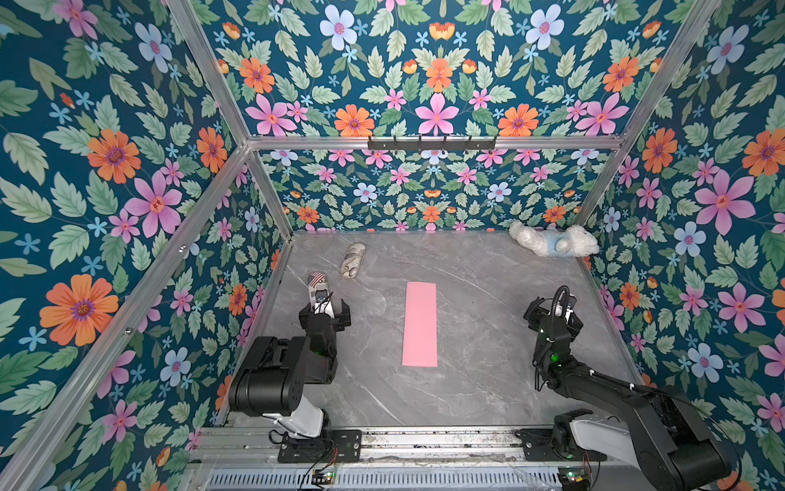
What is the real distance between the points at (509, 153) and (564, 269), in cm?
47.0
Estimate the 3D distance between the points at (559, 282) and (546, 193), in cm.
33.5
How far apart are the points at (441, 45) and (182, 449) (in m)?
1.18
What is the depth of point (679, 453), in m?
0.42
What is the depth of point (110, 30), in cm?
55.8
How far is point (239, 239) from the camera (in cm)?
96.4
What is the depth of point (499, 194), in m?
1.13
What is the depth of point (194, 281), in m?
0.77
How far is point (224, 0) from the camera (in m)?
0.69
